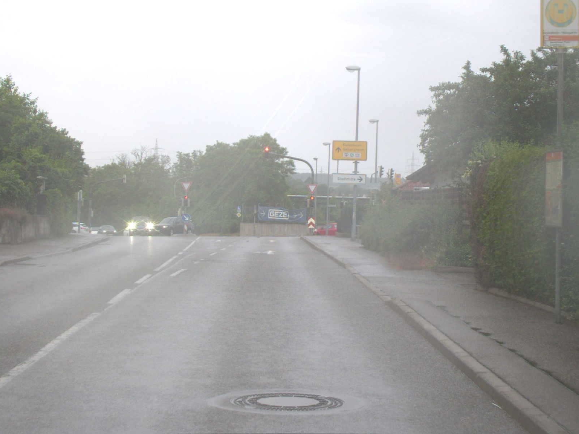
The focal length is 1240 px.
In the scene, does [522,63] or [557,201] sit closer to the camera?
[557,201]

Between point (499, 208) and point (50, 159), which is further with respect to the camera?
point (50, 159)

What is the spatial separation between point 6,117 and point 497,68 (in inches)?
1971

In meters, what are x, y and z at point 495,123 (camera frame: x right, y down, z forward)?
(4.22, -1.90, 25.47)

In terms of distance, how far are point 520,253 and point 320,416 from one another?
893 cm

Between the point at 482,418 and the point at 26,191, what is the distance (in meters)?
34.6

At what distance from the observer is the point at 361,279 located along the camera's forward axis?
2354cm

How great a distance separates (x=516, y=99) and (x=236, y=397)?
55.8 feet

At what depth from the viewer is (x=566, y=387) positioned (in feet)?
30.4

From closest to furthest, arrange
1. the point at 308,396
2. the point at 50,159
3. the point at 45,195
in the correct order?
the point at 308,396
the point at 45,195
the point at 50,159

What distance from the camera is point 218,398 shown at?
9.39 m

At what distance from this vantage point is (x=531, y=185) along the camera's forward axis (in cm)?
1602

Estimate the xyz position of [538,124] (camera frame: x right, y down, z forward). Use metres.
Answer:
(5.45, -2.02, 27.26)

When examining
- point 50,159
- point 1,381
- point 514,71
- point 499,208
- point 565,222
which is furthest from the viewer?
point 50,159

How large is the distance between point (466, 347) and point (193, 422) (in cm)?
424

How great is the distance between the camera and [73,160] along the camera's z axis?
181 feet

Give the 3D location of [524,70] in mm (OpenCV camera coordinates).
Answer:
(4755, -2944, 25096)

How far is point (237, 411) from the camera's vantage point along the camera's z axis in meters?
8.87

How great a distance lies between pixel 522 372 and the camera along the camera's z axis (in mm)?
9987

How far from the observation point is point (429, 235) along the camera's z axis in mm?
28173

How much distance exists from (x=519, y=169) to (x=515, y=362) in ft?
22.5

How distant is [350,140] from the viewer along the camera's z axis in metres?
56.7

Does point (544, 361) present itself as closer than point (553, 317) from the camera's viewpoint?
Yes
